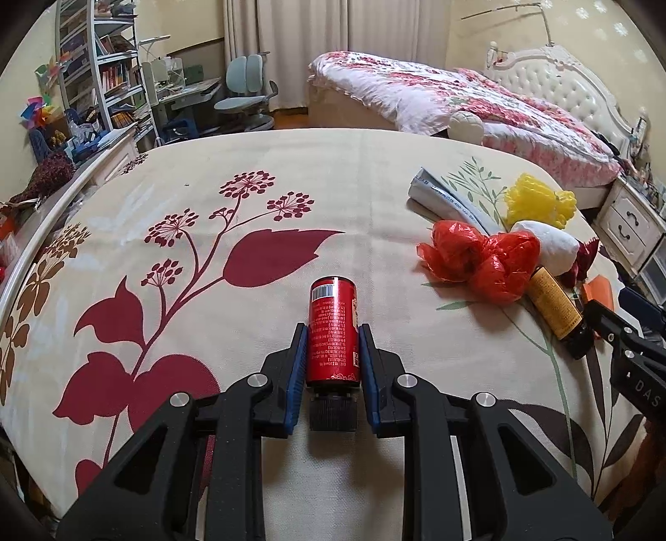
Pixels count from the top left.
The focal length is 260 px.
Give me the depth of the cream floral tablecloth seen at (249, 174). Around 25.1 centimetres.
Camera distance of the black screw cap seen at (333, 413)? Around 9.0 centimetres.
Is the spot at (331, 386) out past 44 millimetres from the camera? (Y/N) Y.
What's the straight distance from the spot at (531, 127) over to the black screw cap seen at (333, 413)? Around 100.1 centimetres.
